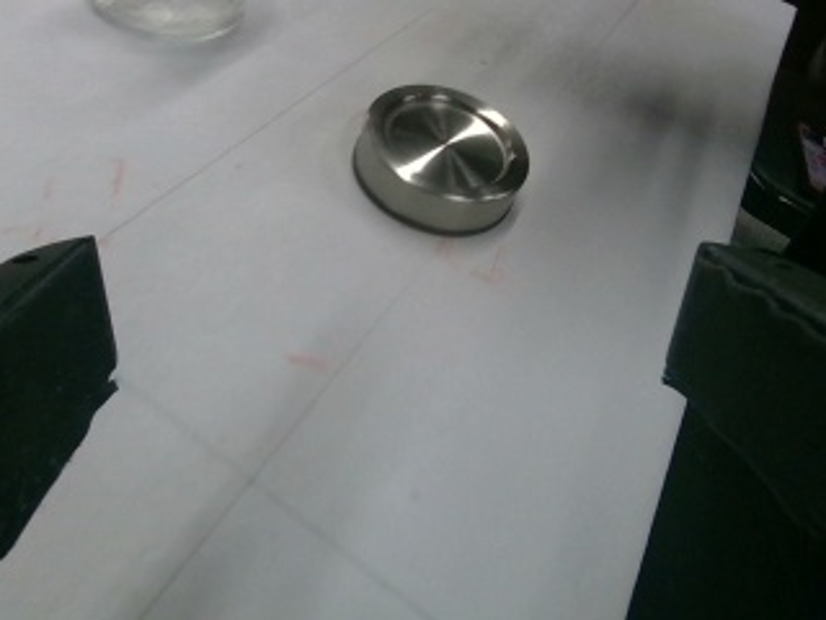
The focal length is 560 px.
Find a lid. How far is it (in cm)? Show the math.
Location: (442, 156)
Opposite edges: (362, 126), (516, 192)
Size in pixels = √((516 - 362)² + (192 - 126)²) = 168 px
Physical size ≈ 6.7 cm
Distance = focal length · physical size / size in pixels = 560 · 6.7 / 168 = 22.3 cm
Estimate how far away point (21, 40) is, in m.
0.240
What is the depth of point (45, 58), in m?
0.237
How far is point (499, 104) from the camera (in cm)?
28.4
